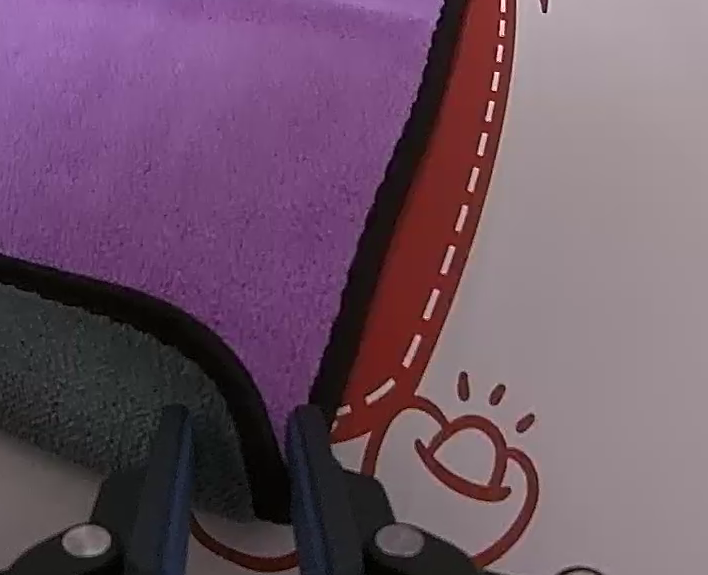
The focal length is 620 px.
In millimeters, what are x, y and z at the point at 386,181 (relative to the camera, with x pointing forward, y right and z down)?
(165, 9, -29)

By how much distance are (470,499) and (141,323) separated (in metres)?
0.085

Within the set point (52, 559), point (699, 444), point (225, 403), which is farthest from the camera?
point (699, 444)

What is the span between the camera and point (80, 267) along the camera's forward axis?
149mm

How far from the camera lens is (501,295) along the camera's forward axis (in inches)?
6.11

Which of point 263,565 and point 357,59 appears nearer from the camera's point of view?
point 263,565

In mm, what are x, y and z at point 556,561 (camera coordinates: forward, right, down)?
(129, 50, 64)

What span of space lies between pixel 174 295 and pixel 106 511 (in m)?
0.076

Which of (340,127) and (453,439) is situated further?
(340,127)

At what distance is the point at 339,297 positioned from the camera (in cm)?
15.0

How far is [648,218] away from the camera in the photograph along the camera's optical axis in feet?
0.544

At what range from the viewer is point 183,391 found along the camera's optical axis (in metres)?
0.120

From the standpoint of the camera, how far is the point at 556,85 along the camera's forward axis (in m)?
0.185

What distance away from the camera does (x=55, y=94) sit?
0.572ft

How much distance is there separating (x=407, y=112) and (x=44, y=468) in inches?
5.49

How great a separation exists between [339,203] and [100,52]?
0.329ft

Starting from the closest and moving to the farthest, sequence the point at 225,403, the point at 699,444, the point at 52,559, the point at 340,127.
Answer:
the point at 52,559 < the point at 225,403 < the point at 699,444 < the point at 340,127

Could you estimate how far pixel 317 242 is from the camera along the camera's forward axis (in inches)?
6.13

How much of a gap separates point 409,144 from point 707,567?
14.3 cm

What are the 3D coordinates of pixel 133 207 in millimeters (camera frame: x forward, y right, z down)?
(158, -60, -22)

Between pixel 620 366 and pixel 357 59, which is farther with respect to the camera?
pixel 357 59

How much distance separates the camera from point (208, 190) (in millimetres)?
161

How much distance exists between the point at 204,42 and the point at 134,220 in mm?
69
